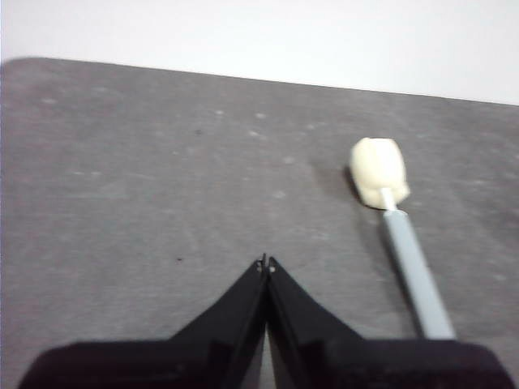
Counting only the direction the gripper points, the cup brush seen at (405,243) is ahead of the jaw tips by 17cm.
To grasp the cup brush seen at (405,243), the jaws have to slide right.
